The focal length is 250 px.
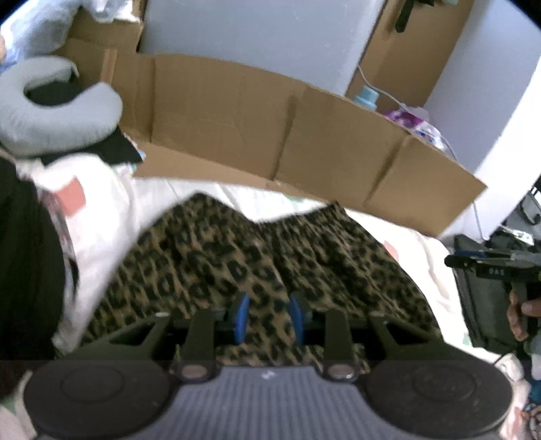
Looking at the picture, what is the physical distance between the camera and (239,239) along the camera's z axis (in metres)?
0.33

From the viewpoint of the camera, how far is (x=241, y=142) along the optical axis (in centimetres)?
50.9

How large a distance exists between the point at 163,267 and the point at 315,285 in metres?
0.19

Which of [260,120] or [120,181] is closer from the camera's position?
[120,181]

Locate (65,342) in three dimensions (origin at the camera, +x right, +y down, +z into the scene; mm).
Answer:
(-245, 126, 207)

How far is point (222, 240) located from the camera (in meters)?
0.32

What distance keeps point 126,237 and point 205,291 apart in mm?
152

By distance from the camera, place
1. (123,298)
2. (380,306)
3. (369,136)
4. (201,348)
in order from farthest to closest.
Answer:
(369,136)
(380,306)
(123,298)
(201,348)

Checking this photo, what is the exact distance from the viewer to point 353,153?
440 mm

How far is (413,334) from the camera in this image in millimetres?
74

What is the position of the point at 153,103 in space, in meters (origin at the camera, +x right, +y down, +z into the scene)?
(-0.250, -0.285, 0.447)

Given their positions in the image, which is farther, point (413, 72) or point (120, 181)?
point (413, 72)

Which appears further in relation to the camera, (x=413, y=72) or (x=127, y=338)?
(x=413, y=72)

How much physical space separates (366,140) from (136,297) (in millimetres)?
434

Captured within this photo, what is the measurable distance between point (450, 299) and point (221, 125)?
0.59 meters

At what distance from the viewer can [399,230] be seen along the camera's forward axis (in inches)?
19.05

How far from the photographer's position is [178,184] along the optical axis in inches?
16.44

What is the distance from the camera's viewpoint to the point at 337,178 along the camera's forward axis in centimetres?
48.7

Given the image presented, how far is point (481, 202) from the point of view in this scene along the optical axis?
0.45m

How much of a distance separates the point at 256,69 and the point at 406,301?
48.5cm

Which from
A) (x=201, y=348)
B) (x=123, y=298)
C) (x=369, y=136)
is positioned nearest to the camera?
(x=201, y=348)

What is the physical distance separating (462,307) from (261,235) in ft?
1.50

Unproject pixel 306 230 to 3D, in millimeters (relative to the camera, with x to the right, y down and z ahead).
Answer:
(55, -10, 383)
